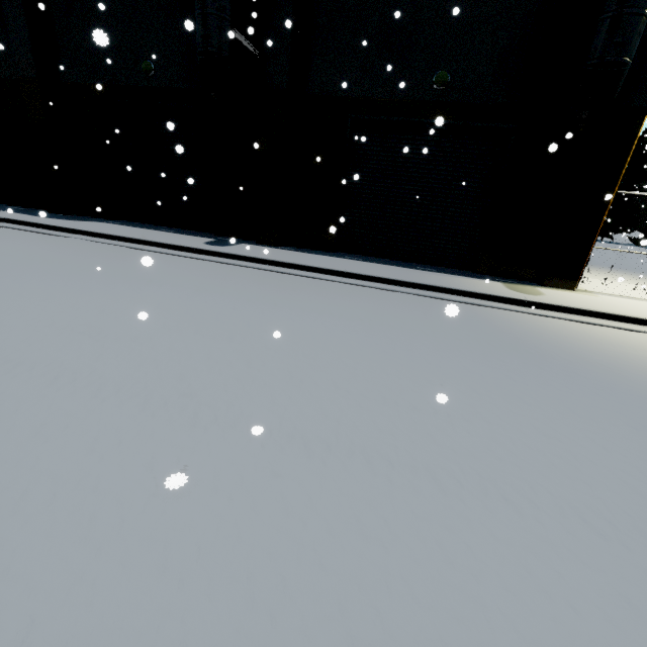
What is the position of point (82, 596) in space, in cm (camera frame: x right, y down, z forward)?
(-148, 168, 198)

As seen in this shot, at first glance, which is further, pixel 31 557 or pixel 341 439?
pixel 341 439

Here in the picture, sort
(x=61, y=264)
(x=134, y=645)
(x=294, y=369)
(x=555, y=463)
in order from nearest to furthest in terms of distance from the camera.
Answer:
(x=134, y=645)
(x=555, y=463)
(x=294, y=369)
(x=61, y=264)

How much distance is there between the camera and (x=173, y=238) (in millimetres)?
11719

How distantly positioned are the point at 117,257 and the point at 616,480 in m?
11.5

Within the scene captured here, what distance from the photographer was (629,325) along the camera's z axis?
8.11m

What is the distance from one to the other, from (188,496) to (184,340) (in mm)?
2970

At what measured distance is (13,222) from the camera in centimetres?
1205

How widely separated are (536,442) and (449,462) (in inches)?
48.6

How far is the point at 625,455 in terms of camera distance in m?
3.68

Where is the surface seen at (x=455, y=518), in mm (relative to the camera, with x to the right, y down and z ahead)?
(1117, 1647, 2738)

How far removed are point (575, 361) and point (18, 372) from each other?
8605 millimetres

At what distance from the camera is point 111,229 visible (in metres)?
12.0

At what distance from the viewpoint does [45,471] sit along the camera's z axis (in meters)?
2.74

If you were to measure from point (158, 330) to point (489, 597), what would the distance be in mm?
5363

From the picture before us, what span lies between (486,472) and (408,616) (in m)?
1.65

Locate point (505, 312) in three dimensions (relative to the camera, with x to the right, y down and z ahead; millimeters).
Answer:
(4667, -271, 8273)

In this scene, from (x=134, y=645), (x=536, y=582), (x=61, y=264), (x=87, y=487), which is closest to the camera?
(x=134, y=645)

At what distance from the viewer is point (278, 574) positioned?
2.20 m

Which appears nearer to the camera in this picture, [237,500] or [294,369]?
[237,500]

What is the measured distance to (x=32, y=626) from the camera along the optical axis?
1.83 meters

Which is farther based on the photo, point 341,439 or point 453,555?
point 341,439

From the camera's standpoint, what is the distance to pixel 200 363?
4574 mm
